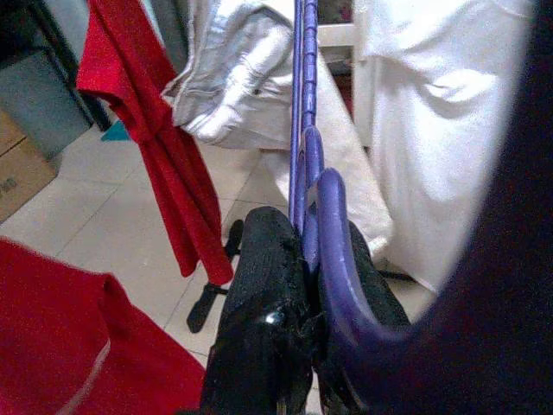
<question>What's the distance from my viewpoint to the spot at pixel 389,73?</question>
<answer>About 50.2 cm</answer>
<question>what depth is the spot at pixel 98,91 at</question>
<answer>About 42.6 cm</answer>
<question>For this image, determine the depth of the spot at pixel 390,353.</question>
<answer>About 6.7 cm</answer>
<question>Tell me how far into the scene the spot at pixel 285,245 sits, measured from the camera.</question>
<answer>About 7.3 cm</answer>
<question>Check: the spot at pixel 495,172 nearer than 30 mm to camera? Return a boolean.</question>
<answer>False</answer>
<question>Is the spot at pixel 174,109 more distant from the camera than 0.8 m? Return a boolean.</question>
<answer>False</answer>
